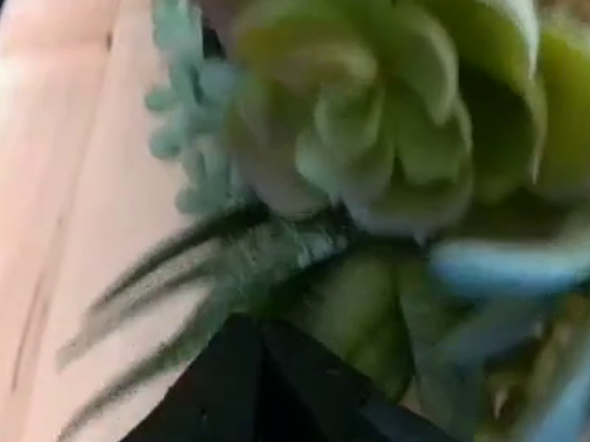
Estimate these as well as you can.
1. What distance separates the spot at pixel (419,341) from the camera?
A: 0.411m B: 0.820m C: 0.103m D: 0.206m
C
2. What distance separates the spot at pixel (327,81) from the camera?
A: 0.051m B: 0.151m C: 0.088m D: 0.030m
C
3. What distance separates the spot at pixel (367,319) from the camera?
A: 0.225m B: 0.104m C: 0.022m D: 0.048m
B
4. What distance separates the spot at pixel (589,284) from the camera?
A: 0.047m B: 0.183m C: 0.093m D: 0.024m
C
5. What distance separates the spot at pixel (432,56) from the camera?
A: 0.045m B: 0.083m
B
